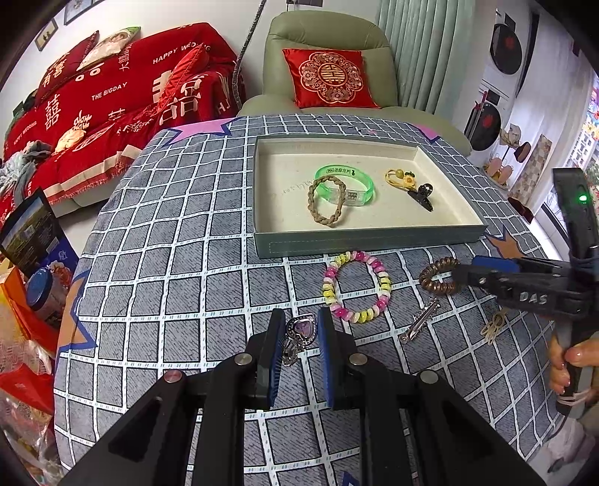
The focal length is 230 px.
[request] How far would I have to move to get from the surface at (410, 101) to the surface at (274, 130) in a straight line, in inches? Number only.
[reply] 46.6
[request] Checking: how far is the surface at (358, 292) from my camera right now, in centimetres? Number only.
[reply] 20.1
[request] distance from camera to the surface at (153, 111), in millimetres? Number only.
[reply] 779
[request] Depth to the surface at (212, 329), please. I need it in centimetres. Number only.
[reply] 17.1
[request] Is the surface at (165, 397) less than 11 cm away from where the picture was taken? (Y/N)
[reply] Y
